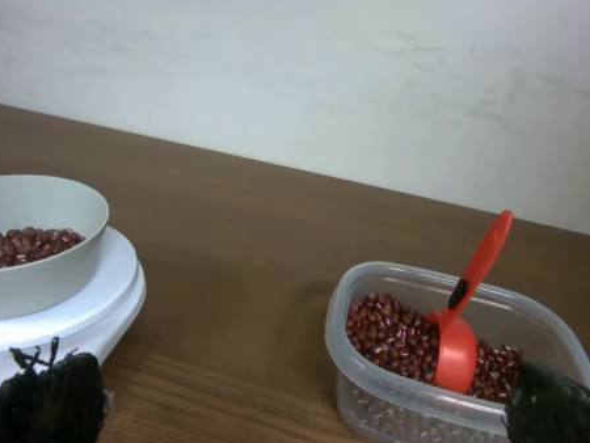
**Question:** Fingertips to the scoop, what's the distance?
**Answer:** 20.2 centimeters

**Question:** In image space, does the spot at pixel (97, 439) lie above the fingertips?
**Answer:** no

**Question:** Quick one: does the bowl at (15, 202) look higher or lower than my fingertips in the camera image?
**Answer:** higher

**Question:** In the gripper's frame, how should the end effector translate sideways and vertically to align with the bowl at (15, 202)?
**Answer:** 22.6 centimeters to the left, then 4.7 centimeters down

